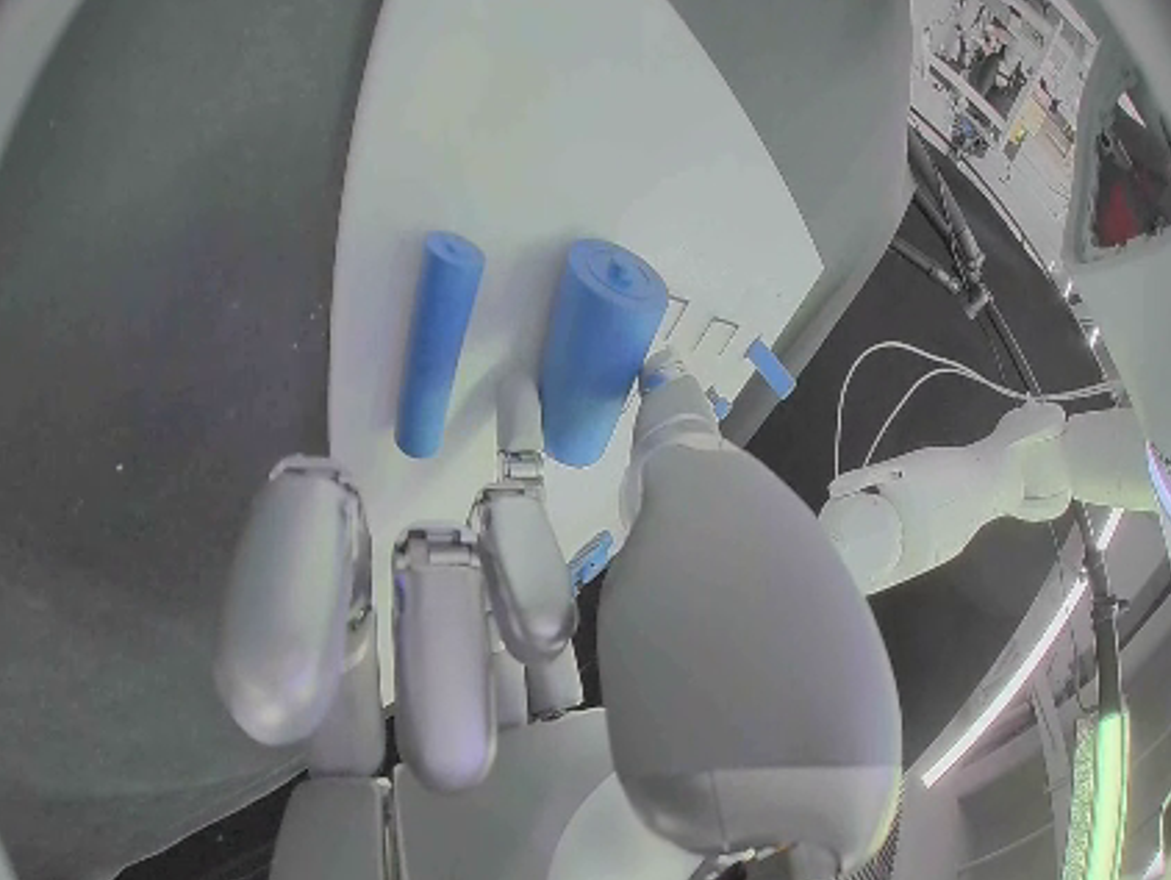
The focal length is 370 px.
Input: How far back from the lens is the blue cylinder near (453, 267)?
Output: approximately 7.0 centimeters
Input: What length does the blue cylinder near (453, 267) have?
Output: approximately 4.8 centimeters
